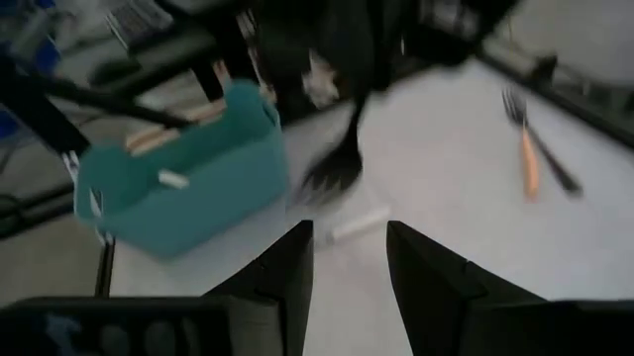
Query: How far does the arm still need to advance before the fingertips are even with the black handle at 567,179? Use a full sentence.
Result: The approach depth from the fingertips to the black handle at 567,179 is about 29.8cm.
Query: Compute the lateral displacement of the black handle at 567,179 from the center of the fingertips. Use a full sentence.
Result: I need to move sideways to line up with the black handle at 567,179, and the move is 31.4cm right.
Query: Which way is the orange handle at 531,171 from the fingertips, left or right, and how far? Use a full sentence.
Result: The left-right offset of the orange handle at 531,171 with respect to the end effector is 27.1cm right.
